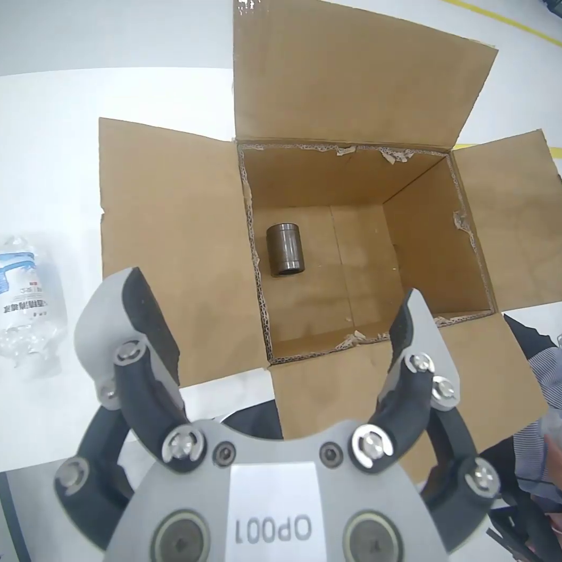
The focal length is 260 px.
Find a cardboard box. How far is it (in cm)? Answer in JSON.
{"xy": [354, 106], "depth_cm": 27.2}
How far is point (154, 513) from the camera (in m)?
0.051
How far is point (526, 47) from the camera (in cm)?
221.0
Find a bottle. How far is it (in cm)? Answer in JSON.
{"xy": [23, 328], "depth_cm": 27.2}
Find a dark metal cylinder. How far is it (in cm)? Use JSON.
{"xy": [283, 240], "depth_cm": 37.1}
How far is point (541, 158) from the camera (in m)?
0.311
